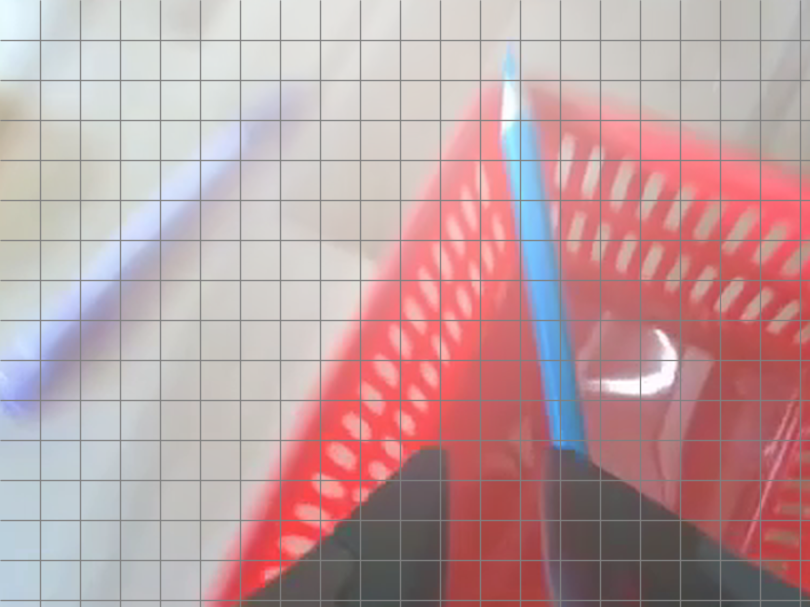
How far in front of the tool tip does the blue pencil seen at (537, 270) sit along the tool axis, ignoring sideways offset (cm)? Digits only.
4.9
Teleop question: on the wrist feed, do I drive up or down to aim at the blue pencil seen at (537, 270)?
up
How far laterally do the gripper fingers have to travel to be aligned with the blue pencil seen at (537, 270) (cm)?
right by 1.0
